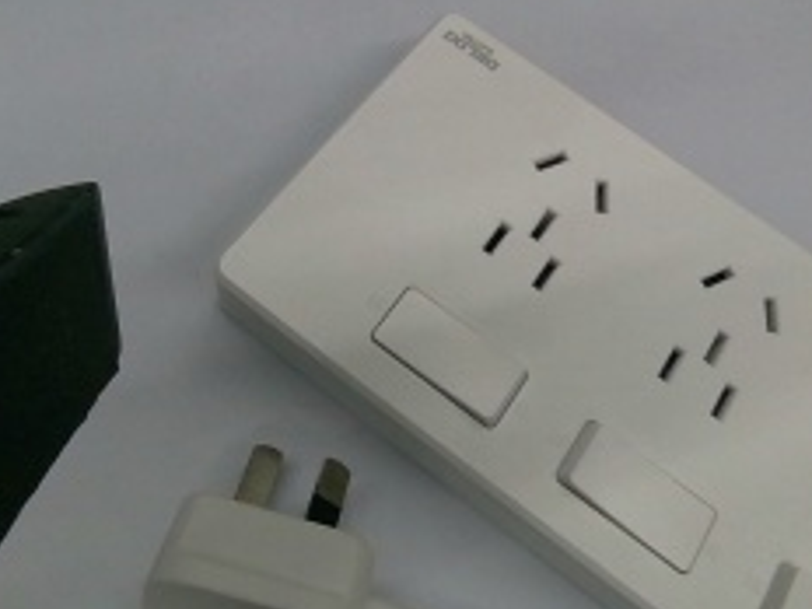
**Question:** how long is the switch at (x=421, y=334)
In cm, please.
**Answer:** Estimated 3 cm.

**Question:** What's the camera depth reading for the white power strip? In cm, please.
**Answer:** It's about 16 cm away.

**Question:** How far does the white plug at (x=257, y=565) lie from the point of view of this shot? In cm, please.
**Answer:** Depth: 12 cm.

